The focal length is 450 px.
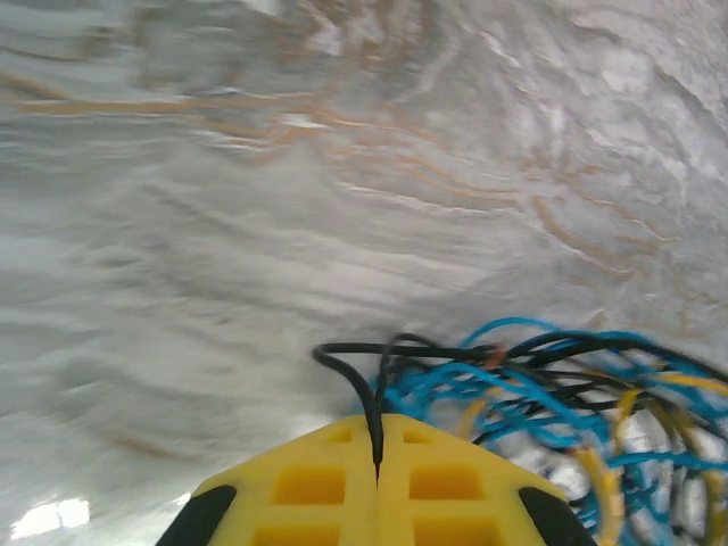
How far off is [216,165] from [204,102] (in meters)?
0.015

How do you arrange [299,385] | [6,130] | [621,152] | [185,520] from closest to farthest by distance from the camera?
[185,520], [6,130], [299,385], [621,152]

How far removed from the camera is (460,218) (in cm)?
13.2

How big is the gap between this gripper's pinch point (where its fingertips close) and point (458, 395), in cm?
4.7

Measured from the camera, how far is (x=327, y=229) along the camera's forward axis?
11.7 centimetres

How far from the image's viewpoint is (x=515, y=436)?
0.144 metres

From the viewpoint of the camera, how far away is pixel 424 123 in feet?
0.414

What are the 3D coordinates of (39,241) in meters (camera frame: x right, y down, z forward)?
(-0.070, -0.007, 0.094)

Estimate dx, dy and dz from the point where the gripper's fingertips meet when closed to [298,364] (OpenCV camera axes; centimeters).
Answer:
(-2.0, -1.1, 2.3)

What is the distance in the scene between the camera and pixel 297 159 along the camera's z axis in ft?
0.372

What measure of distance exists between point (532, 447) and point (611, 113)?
0.384 ft

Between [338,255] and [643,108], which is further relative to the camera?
[643,108]

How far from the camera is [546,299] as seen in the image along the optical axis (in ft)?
0.480

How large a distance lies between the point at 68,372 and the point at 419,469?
7.9cm

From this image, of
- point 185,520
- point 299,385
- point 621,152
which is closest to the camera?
point 185,520

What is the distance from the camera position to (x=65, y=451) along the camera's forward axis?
0.320ft

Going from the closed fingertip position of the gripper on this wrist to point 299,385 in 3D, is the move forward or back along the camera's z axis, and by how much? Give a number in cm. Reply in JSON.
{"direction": "forward", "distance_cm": 2.4}

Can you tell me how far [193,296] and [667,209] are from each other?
167 millimetres

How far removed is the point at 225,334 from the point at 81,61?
6.8cm

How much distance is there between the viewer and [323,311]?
0.387 ft

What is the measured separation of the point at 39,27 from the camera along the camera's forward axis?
0.301 feet

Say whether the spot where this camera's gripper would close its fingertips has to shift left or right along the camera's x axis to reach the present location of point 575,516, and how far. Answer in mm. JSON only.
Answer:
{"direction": "right", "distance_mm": 25}

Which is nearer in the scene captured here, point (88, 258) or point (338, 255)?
point (88, 258)

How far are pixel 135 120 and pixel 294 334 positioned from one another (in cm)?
6.2

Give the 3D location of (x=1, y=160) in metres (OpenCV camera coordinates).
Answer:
(-0.076, -0.023, 0.091)

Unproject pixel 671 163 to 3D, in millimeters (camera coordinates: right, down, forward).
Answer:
(113, -41, 165)

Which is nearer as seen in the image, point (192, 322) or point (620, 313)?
point (192, 322)
